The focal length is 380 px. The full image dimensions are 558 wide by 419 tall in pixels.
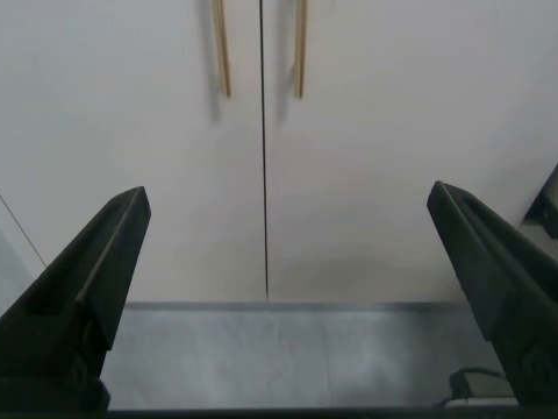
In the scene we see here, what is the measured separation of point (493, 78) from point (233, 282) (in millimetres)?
475

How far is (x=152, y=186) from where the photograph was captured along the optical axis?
19.75 inches

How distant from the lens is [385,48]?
1.276ft

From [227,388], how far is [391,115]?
55.3cm

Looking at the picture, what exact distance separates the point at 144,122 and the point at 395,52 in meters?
0.29

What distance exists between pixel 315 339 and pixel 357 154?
0.44 meters

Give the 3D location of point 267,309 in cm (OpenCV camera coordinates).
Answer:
(-2.6, 21.3, 81.0)

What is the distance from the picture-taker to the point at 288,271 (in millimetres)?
638

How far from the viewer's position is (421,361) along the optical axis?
743mm

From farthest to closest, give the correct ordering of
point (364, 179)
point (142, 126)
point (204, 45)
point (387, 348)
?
point (387, 348) → point (364, 179) → point (142, 126) → point (204, 45)

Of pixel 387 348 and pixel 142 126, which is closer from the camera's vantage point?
pixel 142 126

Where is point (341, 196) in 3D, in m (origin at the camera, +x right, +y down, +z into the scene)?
(0.084, -0.019, 0.526)

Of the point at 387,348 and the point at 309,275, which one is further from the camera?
the point at 387,348

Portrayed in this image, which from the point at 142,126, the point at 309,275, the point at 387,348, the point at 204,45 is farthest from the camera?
the point at 387,348

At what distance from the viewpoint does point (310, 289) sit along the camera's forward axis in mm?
675

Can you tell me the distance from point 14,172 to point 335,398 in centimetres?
63.4

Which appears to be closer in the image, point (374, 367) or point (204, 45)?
point (204, 45)

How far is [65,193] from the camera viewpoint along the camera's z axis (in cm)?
50.4

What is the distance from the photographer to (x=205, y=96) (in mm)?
415

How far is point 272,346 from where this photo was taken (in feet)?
2.47

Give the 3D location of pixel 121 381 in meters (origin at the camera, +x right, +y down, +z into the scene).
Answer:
(-0.297, 0.322, 0.687)

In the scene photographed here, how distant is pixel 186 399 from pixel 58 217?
0.39 m

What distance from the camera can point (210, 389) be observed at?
68.7 centimetres
